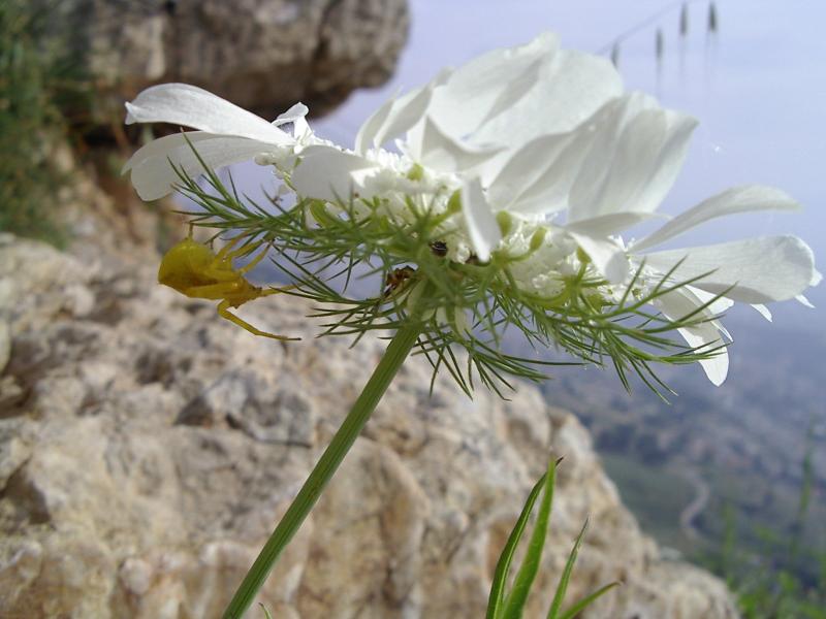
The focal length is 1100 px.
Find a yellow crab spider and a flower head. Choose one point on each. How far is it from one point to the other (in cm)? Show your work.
Yellow crab spider: at (215, 278), depth ≈ 10.4 cm
Flower head: at (493, 209), depth ≈ 9.0 cm
Difference across the image ≈ 2.6 cm
Depth difference = 10.4 − 9.0 = 1.4 cm
Distance = √(difference across the image² + depth difference²) = √(2.6² + 1.4²) = 3.0 cm
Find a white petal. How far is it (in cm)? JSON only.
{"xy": [722, 209], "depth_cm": 9.2}
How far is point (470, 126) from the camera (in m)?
0.089
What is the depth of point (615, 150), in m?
0.087
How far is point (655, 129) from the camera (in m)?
0.087
